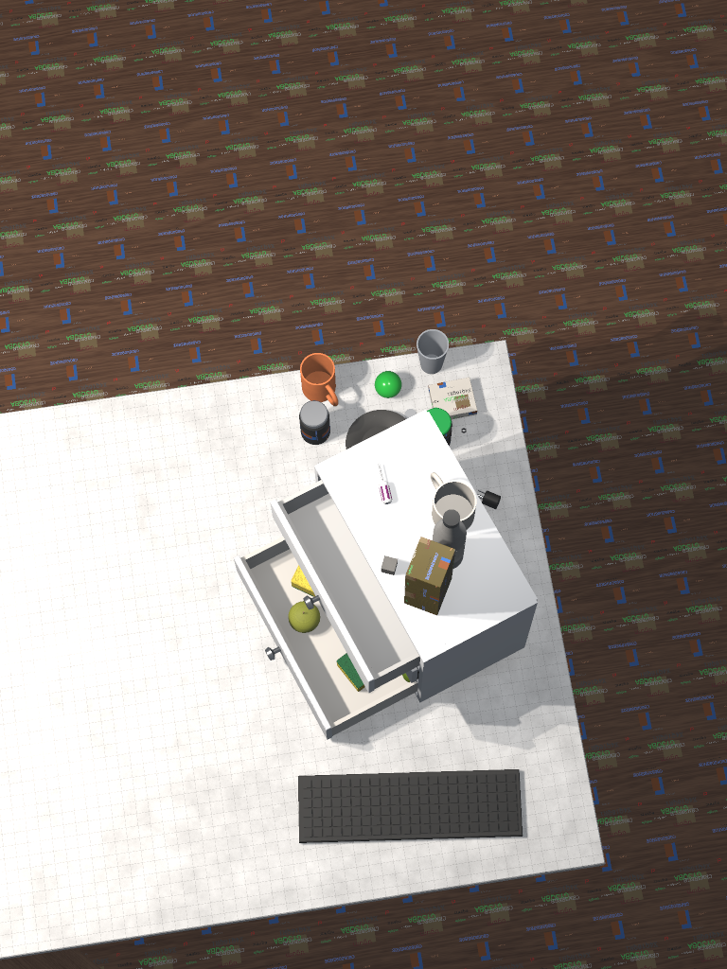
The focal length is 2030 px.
Let me know the depth of the cup at (x=432, y=350). Report lengths in metres.
Answer:
Depth: 4.24 m.
Say how far the screwdriver at (x=384, y=490) is from the cup at (x=432, y=350). Report lengths in metres.
Answer:
That's roughly 0.56 m.
Compare the screwdriver at (x=384, y=490) with the surface at (x=707, y=905): which one is closer to the camera?
Answer:
The closer one is the screwdriver at (x=384, y=490).
Range to the block at (x=389, y=565)? Report lengths in metres.
Answer:
3.73 m.
Does the box at (x=453, y=397) appear deeper in the image than the surface at (x=528, y=408)?
Answer:
No.
Does the surface at (x=312, y=712) or the surface at (x=606, y=527) sit farther from the camera?
Answer:
The surface at (x=606, y=527) is the farther one.
Say which is nearer to the lens: the surface at (x=494, y=58) or the surface at (x=324, y=689).
Answer:
Closer: the surface at (x=324, y=689)
Need depth of the surface at (x=567, y=128) from the camera. Report lengths in metres.
Answer:
Estimated at 5.26 m.
